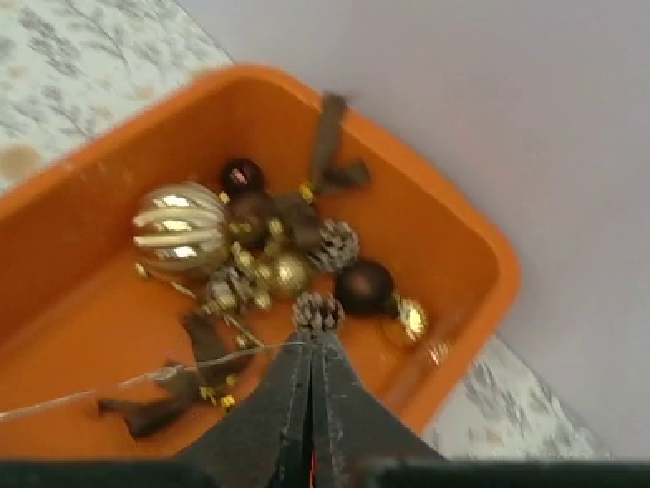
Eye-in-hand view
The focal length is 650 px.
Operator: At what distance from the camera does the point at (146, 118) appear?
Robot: 18.1 in
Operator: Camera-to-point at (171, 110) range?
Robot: 18.5 in
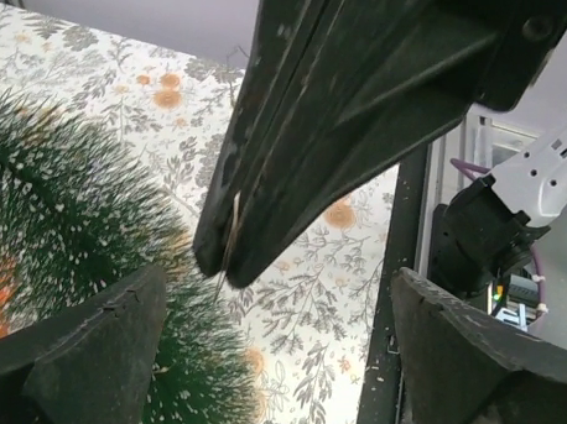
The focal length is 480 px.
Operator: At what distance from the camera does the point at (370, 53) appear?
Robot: 3.1 in
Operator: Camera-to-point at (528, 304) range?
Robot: 22.0 in
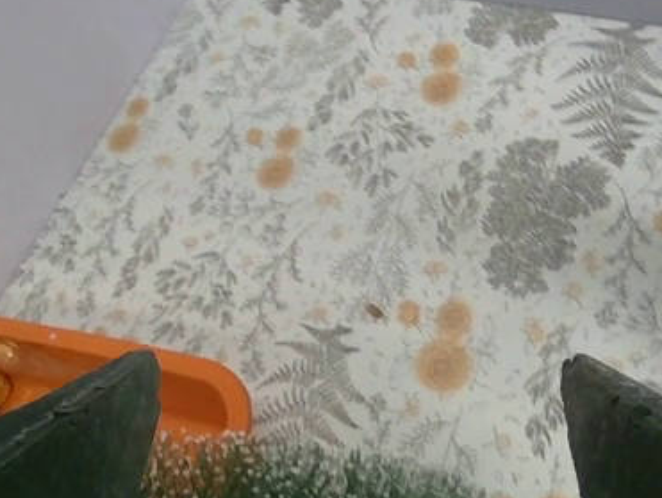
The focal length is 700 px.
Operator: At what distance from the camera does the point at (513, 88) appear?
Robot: 25.7 in
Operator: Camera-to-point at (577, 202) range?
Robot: 22.9 in
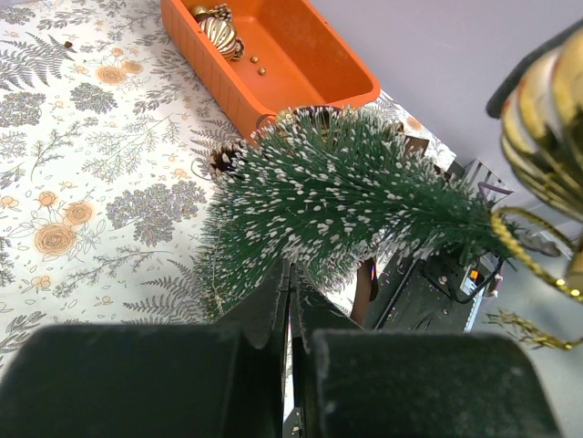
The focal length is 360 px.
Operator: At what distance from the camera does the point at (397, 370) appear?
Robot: 1.5 in
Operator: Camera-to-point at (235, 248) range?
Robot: 6.1 in
